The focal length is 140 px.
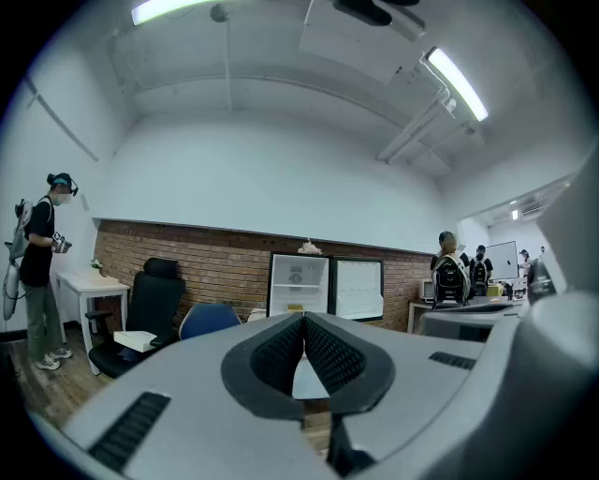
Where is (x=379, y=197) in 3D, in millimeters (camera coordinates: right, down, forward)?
(951, -530, 1538)

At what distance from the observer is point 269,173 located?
1.257 metres

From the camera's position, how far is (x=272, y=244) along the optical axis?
1353mm

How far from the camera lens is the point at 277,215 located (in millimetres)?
1224

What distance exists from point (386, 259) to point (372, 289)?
2.961ft

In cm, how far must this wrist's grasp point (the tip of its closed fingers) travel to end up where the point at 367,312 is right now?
102.0

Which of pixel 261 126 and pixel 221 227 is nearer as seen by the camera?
pixel 221 227

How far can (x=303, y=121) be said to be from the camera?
1.474 meters

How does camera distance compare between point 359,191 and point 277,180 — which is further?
point 359,191

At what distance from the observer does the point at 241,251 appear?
127.7 cm

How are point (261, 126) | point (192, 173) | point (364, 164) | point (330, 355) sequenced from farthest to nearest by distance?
1. point (364, 164)
2. point (261, 126)
3. point (192, 173)
4. point (330, 355)

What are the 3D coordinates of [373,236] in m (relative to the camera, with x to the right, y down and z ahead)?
(0.794, -0.049, 1.433)

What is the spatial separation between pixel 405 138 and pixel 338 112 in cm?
94.4

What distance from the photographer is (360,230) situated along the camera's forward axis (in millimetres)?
1402

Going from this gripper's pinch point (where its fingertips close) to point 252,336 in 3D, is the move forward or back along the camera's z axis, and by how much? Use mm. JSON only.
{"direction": "back", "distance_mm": 42}

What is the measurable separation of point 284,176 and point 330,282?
1040mm

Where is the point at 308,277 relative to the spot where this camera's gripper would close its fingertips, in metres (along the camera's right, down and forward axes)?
(0.055, 0.250, 1.030)

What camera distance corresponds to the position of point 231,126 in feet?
4.057

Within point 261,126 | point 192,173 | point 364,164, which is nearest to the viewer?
point 192,173

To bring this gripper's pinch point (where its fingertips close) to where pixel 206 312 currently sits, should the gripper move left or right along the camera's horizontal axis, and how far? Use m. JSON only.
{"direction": "left", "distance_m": 0.702}

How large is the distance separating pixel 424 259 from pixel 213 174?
302.2 cm

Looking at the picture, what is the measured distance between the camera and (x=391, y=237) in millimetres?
1499

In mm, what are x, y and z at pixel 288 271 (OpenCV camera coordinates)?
(-97, 244, 1120)

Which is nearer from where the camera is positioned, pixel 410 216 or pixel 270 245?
pixel 270 245

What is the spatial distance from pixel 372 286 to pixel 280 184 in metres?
1.173

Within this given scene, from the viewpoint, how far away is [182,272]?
3.625 ft

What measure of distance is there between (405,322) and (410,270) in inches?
29.74
